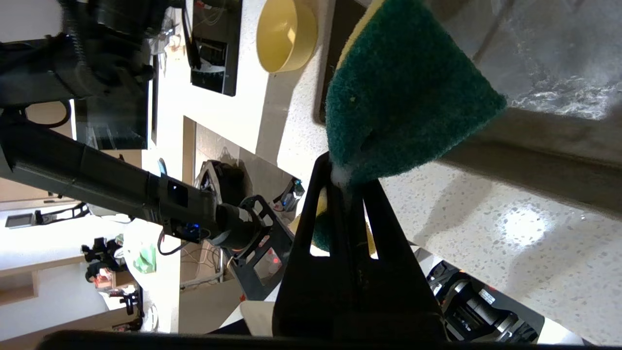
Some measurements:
Give me the range from the camera to the spot at (250,84). About 64.2 cm from the camera.
Compute the norm of the vector from the spot at (420,239) to the spot at (286,208). It comes to 167.4 cm.
Depth reading at the spot at (207,89)? Depth: 82.9 cm.
